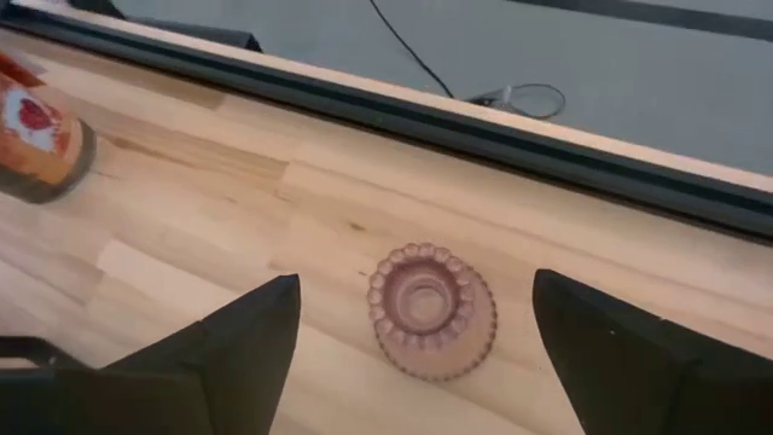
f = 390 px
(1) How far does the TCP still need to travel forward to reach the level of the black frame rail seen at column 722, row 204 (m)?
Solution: About 0.101 m.
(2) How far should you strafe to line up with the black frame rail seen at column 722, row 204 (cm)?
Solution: Looks like 17.1 cm to the right.
